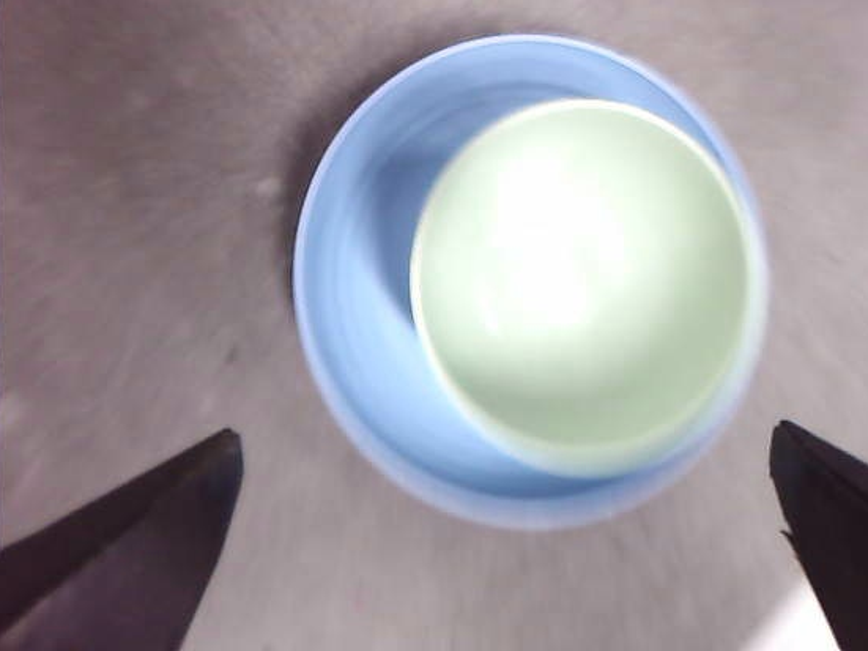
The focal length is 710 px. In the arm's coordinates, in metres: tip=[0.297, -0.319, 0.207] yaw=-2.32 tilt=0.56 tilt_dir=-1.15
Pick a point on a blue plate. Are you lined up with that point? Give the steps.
Blue plate: at (383, 394)
Spot straight below the gripper: (412, 408)
Offset right in the picture ≈ -0.012 m
Offset up in the picture ≈ 0.005 m
Picture right, in the arm's axes = (cos(yaw), sin(yaw)) = (cos(-2.32), sin(-2.32)) = (-0.681, -0.732)
Picture up, in the arm's axes = (-sin(yaw), cos(yaw)) = (0.732, -0.681)
Move = offset right × picture right + offset up × picture up = -0.012 × (-0.681, -0.732) + 0.005 × (0.732, -0.681) = (0.012, 0.005) m
Goal = tip + move = (0.297, -0.319) + (0.012, 0.005) = (0.309, -0.314) m
Length of the move = √(0.012² + 0.005²) = 0.013 m
Lined up (within 0.02 m)? 0.013 < 0.02, so yes
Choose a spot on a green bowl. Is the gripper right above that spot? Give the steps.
Green bowl: at (583, 279)
Spot straight below the gripper: (412, 408)
Offset right in the picture ≈ 0.076 m
Offset up in the picture ≈ 0.056 m
Picture right, in the arm's axes = (cos(yaw), sin(yaw)) = (cos(-2.32), sin(-2.32)) = (-0.681, -0.732)
Picture up, in the arm's axes = (-sin(yaw), cos(yaw)) = (0.732, -0.681)
Move = offset right × picture right + offset up × picture up = 0.076 × (-0.681, -0.732) + 0.056 × (0.732, -0.681) = (-0.011, -0.094) m
Goal = tip + move = (0.297, -0.319) + (-0.011, -0.094) = (0.286, -0.413) m
Length of the move = √((-0.011)² + (-0.094)²) = 0.095 m
Lined up (within 0.02 m)? 0.095 ≥ 0.02, so no
